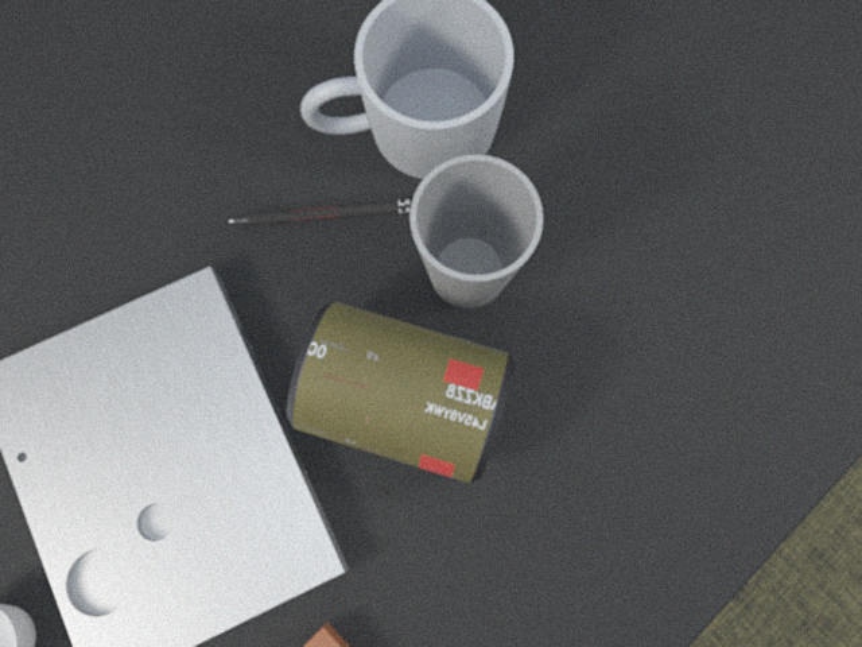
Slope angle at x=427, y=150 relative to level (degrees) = 88
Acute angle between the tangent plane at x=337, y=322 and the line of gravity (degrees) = 54
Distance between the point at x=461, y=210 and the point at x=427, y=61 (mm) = 118
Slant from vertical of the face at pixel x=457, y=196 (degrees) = 6
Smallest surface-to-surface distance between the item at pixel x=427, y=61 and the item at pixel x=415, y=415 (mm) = 97
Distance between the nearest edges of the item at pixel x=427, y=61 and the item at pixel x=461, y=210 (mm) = 27
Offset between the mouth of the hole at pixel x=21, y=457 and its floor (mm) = 7
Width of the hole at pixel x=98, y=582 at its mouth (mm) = 36
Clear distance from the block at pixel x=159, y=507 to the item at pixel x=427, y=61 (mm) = 102
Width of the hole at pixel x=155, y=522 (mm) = 21
